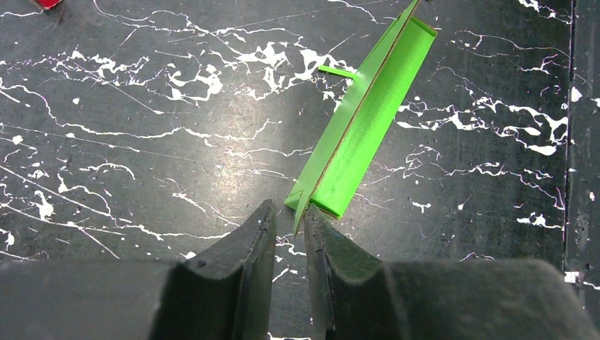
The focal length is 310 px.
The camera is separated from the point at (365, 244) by 241 millimeters.
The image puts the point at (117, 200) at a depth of 224 millimeters.
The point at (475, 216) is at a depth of 254 millimeters.
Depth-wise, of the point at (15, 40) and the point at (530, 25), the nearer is the point at (15, 40).
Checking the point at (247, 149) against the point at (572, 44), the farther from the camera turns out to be the point at (572, 44).
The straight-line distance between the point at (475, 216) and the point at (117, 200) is 285 millimeters.
